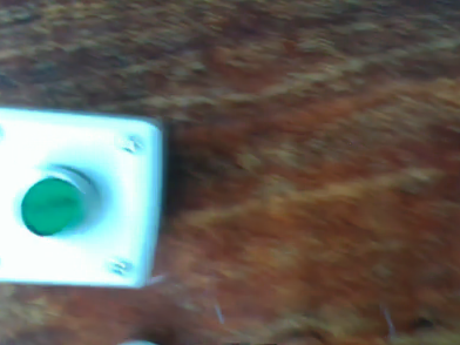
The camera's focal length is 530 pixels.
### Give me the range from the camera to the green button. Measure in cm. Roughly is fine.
20 centimeters

